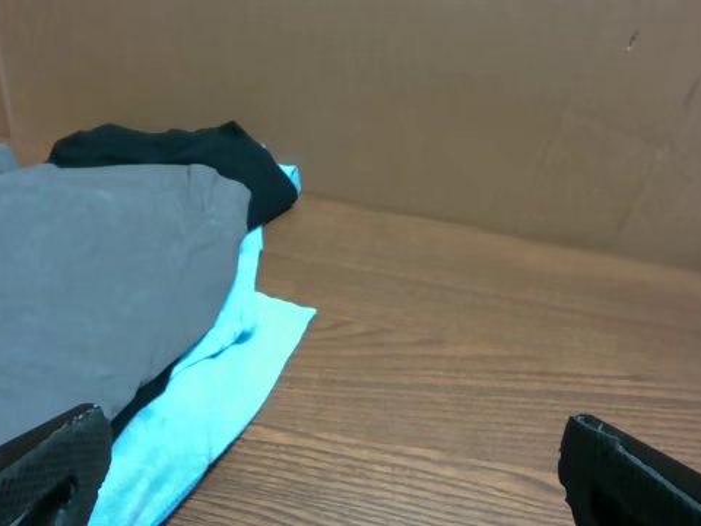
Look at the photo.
**Question:** Could you estimate how far the brown cardboard wall at (456,101) is from the camera? Answer in a sentence.
**Answer:** That's 558 mm.

**Question:** Depth to pixel (583,364), please. Answer in a sentence.
**Answer:** I'd estimate 416 mm.

**Question:** Depth reading at pixel (457,91)? Answer in a sentence.
**Answer:** The camera is 552 mm from pixel (457,91).

